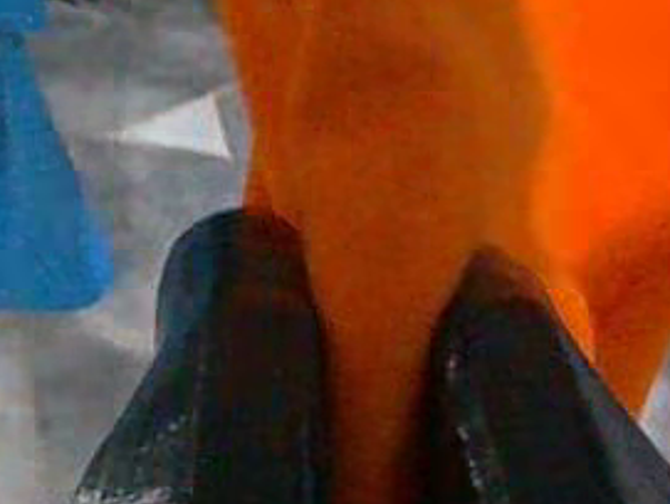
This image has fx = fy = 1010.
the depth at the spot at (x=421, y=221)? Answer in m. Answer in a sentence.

It's roughly 0.075 m from the lens.

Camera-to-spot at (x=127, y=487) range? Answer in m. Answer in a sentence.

It's 0.061 m away.

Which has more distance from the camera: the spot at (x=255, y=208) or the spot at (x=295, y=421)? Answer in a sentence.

I think the spot at (x=255, y=208).

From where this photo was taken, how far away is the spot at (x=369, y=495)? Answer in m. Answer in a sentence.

It's roughly 0.068 m from the lens.

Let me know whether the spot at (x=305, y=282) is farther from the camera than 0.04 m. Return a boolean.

true

